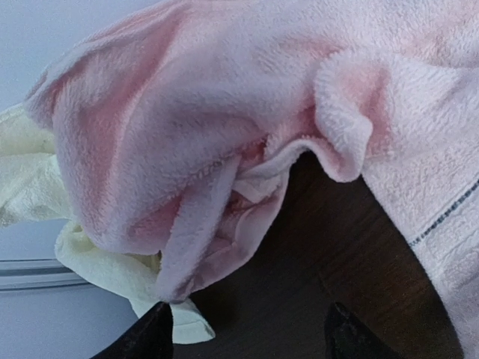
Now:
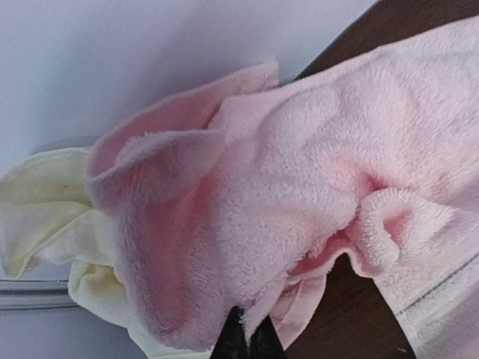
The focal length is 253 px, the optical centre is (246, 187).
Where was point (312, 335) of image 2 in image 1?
[321, 287]
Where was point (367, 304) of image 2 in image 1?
[391, 234]
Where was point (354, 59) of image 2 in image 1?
out of view
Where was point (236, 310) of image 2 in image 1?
on the gripper
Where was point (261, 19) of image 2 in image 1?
out of view
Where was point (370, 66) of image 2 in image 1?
out of view
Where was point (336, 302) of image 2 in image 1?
[348, 235]
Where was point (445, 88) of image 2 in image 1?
out of view
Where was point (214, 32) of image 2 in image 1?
out of view
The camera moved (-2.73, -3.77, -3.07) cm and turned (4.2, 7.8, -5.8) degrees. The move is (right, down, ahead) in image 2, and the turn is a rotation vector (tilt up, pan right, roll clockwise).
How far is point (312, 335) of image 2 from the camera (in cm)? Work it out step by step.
Match in image 1: (321, 287)
Lens distortion: too large to triangulate
Depth ≈ 14.0 cm
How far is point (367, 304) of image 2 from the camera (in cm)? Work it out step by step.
Match in image 1: (391, 234)
Lens distortion: too large to triangulate
Depth ≈ 12.5 cm
